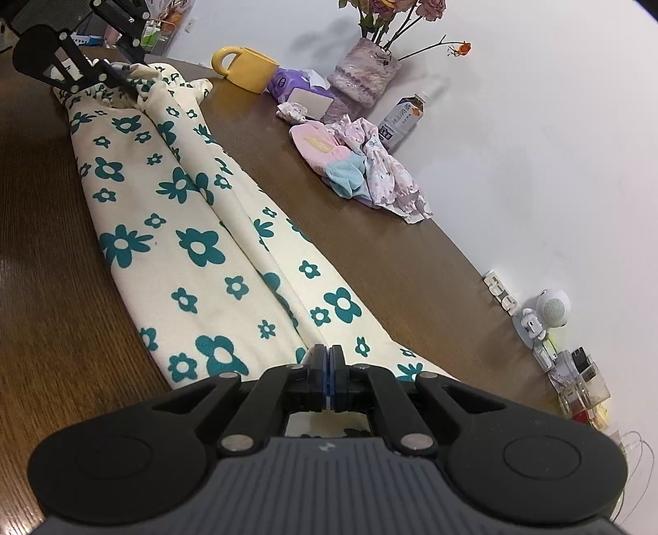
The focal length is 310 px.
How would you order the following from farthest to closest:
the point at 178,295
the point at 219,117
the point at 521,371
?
1. the point at 521,371
2. the point at 219,117
3. the point at 178,295

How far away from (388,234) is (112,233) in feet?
1.125

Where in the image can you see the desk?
[49,247]

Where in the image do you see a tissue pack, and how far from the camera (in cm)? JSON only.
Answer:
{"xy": [296, 84], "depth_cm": 53.1}

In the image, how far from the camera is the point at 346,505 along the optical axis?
0.040 metres

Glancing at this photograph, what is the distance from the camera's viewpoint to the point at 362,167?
428 mm

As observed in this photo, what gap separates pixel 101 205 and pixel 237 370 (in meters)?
0.124

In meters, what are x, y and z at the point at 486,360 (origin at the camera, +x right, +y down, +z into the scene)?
(0.202, 0.103, 0.349)

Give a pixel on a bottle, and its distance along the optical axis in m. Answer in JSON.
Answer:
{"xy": [405, 117], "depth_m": 0.597}

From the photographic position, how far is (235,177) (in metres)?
0.226

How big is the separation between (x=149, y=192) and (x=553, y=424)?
8.82 inches

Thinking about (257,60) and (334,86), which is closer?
(257,60)

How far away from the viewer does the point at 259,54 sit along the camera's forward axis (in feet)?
1.736

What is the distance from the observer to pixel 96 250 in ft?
0.437

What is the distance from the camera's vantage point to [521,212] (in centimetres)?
55.7

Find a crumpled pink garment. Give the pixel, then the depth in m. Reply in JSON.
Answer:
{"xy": [388, 174], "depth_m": 0.468}

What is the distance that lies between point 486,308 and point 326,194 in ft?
1.108

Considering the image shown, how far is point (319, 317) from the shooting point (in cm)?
19.6

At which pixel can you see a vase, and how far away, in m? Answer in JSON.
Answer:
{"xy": [366, 74], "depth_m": 0.583}

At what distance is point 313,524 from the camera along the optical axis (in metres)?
0.036

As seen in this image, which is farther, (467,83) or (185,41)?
(185,41)

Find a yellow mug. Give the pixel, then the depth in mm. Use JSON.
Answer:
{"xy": [251, 68], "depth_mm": 490}

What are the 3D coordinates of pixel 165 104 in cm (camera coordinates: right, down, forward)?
(-14.0, -15.0, 20.6)
